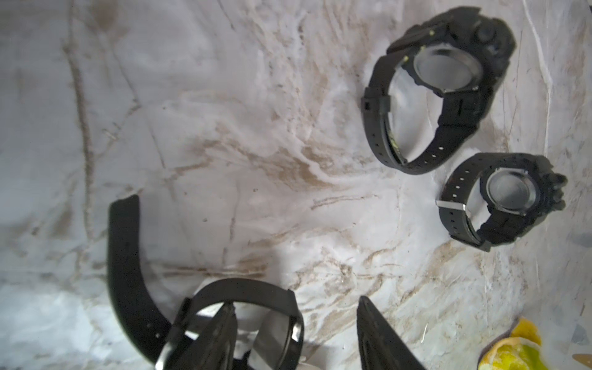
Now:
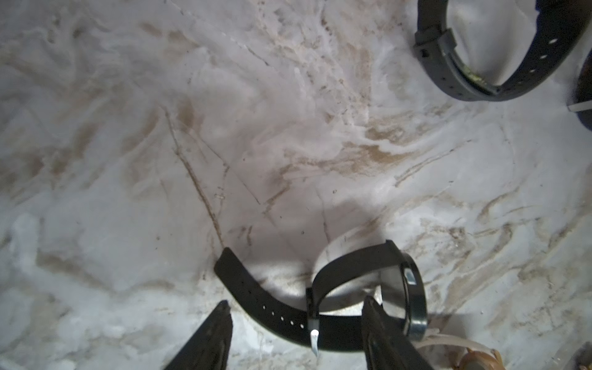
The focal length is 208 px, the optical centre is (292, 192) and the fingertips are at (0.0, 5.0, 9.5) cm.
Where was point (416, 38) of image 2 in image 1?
[365, 92]
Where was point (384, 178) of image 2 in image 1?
[304, 197]
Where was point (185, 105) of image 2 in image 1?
[108, 2]
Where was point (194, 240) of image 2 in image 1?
[40, 173]
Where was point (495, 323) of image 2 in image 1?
[350, 359]
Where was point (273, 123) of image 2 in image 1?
[216, 89]
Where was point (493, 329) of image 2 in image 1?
[347, 365]
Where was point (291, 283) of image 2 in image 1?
[168, 275]
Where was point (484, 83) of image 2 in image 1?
[398, 152]
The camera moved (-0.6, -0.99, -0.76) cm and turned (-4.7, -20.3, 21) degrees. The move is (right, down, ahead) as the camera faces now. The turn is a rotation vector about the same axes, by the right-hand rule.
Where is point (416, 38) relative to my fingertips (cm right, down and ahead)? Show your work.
Match in image 1: (365, 92)
Lens distortion: small, but non-square pixels can throw off triangulation
Depth by eye ≈ 10.5 cm
Right of the camera ≈ 6.3 cm
Down from the camera ≈ -7.3 cm
From the fingertips = (right, down, depth) − fingertips = (6.3, -7.3, 10.5) − (0.0, 5.0, 9.5) = (6.3, -12.3, 1.0) cm
If I closed now, would that point be between the fingertips? no
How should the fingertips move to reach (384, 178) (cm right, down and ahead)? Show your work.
Match in image 1: (304, 197)
Lens distortion: small
Corrected for the turn = (304, 197) rotated by (4.7, 20.3, -21) degrees = (379, 160)
Parallax in y = 160 − 178 = -18 px
Pixels from centre = 160 − 192 = -32 px
Depth = (focal length × move down − pixels from centre × move ahead) / parallax = (208 × (-0.99) − (-32) × (-0.76)) / (-18) = (-205.92 − 24.32) / (-18) = -230.24 / (-18) = 12.8 cm
Right of the camera = (x − centre x) × depth / focal length = (384 − 292) × 12.8 / 208 = 5.7 cm
Down from the camera = (y − centre y) × depth / focal length = (178 − 192) × 12.8 / 208 = -0.9 cm
From the fingertips = (right, down, depth) − fingertips = (5.7, -0.9, 12.8) − (0.0, 5.0, 9.5) = (5.7, -5.9, 3.3) cm
If I closed now, would that point be between the fingertips? no
